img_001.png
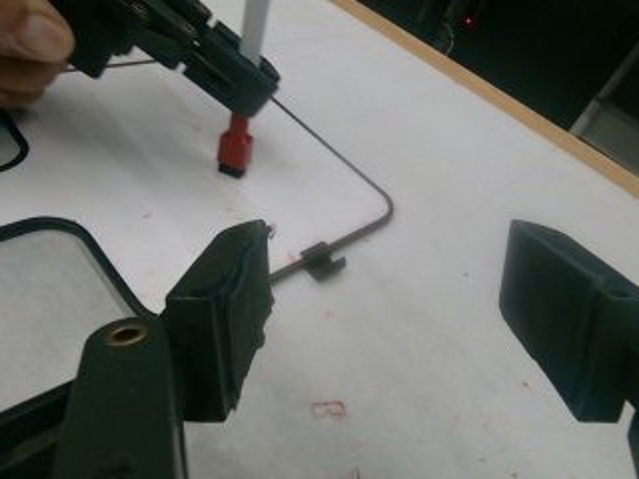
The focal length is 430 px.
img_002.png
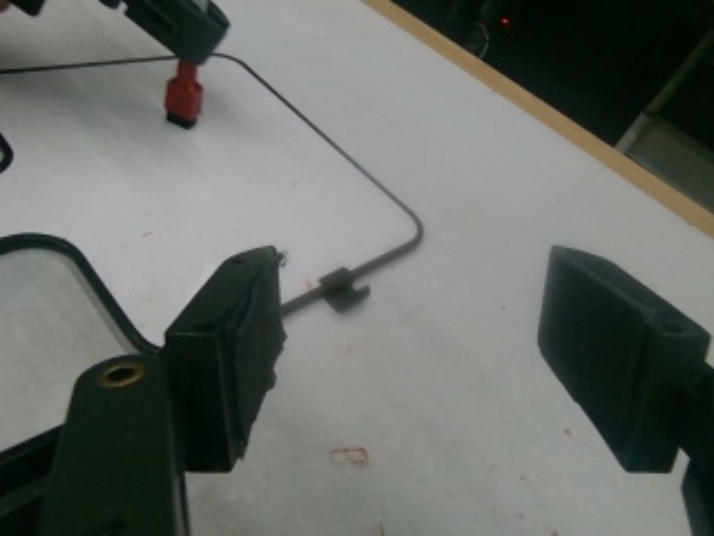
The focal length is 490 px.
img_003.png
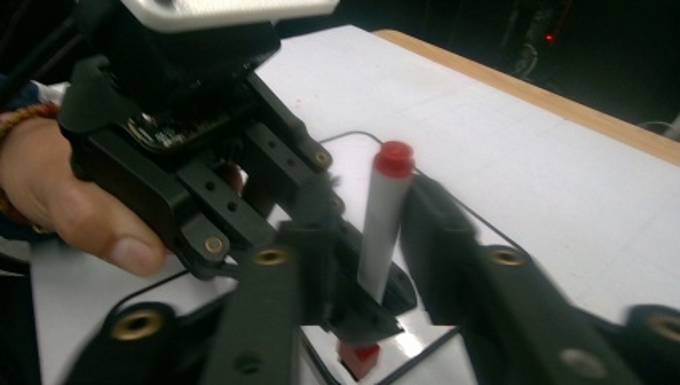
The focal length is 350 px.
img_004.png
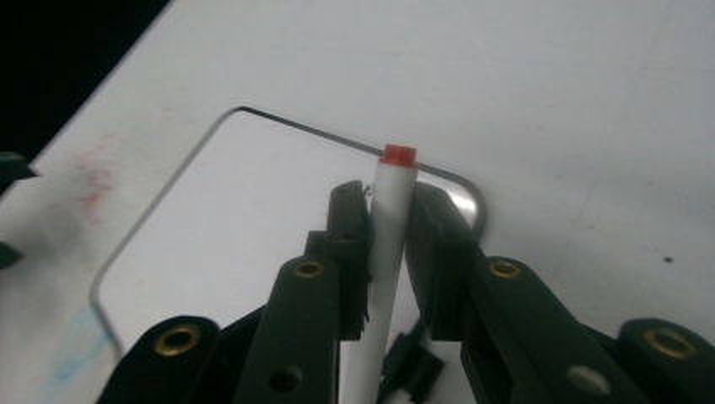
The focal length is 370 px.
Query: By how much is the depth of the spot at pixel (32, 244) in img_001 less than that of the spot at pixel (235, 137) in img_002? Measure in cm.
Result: 8.0 centimeters
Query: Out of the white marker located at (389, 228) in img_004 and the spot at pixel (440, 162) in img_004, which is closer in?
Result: the white marker located at (389, 228) in img_004
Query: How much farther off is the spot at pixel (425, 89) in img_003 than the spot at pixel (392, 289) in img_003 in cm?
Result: around 31.8 centimeters
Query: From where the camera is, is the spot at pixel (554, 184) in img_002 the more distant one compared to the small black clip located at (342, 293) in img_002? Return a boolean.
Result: true
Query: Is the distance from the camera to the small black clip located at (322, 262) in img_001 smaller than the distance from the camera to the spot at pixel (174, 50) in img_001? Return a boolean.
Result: false
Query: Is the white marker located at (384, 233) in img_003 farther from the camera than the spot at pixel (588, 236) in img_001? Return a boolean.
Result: false
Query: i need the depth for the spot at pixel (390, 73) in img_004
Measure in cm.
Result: around 20.1 centimeters
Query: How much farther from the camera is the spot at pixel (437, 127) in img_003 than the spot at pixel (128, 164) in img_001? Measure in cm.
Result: 12.8 centimeters
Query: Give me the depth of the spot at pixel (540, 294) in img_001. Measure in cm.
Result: around 8.6 centimeters
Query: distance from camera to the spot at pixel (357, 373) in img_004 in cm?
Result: around 10.1 centimeters
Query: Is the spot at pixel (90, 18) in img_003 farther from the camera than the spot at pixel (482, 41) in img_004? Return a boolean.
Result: false
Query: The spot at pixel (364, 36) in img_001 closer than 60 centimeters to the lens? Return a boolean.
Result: true
